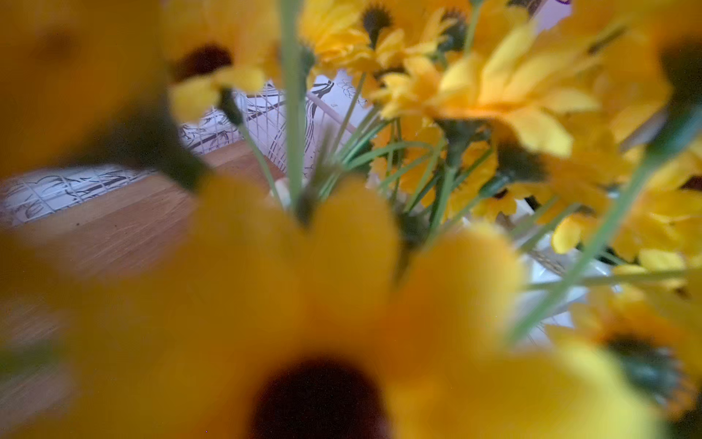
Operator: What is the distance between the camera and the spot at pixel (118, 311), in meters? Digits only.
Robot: 0.054
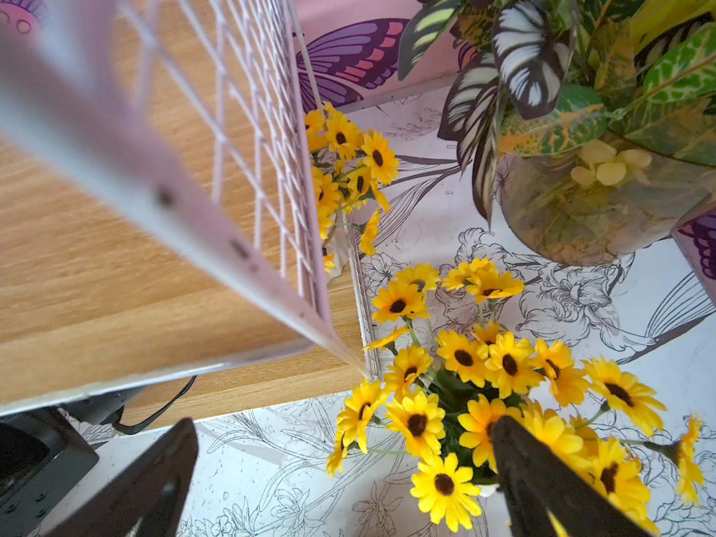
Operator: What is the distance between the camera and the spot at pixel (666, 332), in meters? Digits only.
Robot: 0.294
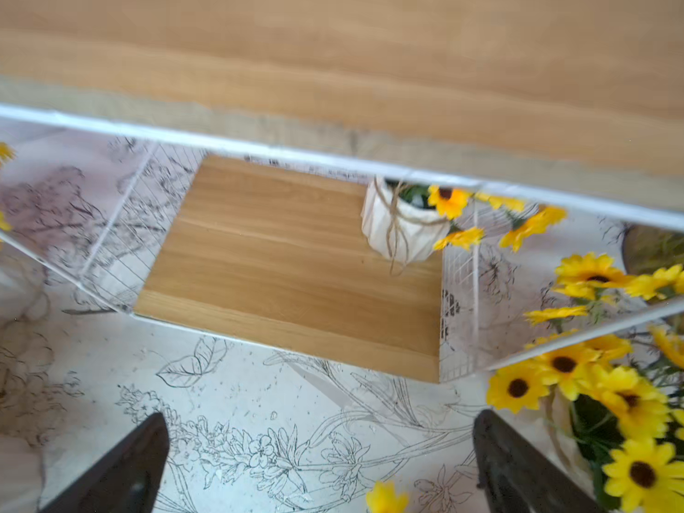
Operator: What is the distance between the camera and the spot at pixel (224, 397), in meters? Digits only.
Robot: 0.273
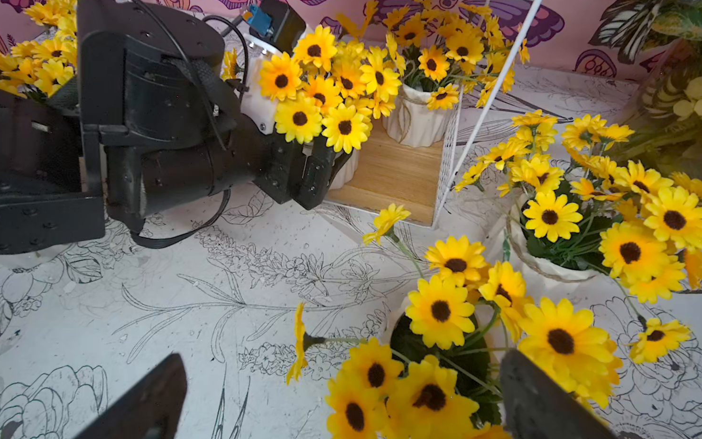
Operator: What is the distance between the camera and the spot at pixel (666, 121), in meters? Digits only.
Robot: 0.347
